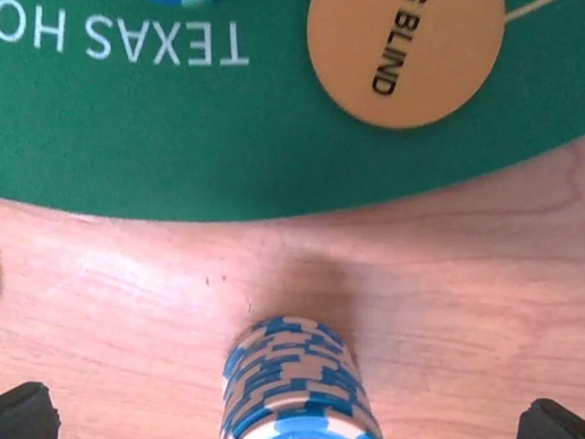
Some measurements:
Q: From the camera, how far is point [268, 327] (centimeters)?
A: 15.3 centimeters
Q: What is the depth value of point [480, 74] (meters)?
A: 0.133 meters
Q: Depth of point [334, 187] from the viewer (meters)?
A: 0.145 meters
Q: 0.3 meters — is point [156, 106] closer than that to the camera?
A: yes
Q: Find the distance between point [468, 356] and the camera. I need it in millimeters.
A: 159 millimeters
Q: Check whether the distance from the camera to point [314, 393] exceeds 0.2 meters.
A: no
